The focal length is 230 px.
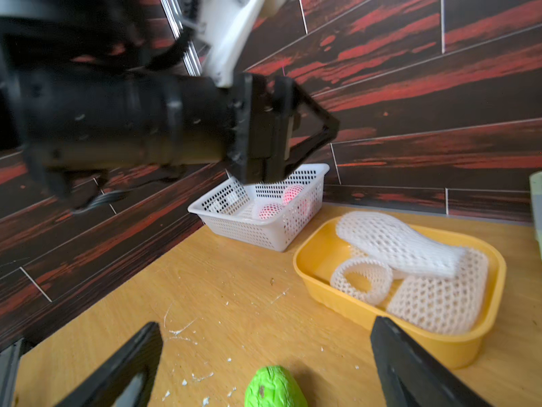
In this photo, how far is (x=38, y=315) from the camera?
22.44 inches

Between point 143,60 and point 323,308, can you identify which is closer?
point 143,60

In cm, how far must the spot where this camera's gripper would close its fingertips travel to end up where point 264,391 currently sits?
18.8

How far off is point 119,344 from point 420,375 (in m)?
0.544

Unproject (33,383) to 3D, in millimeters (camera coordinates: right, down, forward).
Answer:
(-460, 323, 423)

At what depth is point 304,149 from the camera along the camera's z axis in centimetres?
17.8

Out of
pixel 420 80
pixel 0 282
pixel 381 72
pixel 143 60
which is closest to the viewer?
pixel 143 60

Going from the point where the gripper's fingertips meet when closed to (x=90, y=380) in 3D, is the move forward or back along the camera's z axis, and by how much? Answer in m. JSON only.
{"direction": "back", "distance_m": 0.030}

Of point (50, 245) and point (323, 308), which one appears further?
point (50, 245)

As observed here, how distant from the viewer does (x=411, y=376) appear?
0.076 metres

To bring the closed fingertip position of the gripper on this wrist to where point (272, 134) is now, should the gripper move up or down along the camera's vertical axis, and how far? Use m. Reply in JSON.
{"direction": "up", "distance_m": 0.094}

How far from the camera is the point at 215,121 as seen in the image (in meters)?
0.145

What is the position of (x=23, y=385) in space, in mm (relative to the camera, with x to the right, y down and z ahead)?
(-484, 330, 426)

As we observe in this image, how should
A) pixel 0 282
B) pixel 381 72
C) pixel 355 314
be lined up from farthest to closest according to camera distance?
pixel 0 282
pixel 381 72
pixel 355 314

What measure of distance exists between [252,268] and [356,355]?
0.861ft

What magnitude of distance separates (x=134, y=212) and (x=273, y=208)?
1.540ft

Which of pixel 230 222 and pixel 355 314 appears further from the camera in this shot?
pixel 230 222

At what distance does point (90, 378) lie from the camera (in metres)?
0.066

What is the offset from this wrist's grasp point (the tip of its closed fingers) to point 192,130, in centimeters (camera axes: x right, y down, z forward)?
(-4.7, -9.3, 4.4)

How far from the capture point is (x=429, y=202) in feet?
1.605

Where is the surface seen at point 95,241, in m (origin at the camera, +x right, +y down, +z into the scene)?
(-0.513, 0.104, 0.643)

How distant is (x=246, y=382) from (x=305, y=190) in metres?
0.337

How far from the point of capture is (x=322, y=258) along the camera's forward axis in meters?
0.433

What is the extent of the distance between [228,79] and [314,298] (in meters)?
0.328

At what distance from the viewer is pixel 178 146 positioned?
0.466 ft

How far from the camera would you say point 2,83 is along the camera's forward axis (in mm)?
102

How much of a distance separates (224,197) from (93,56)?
630 millimetres
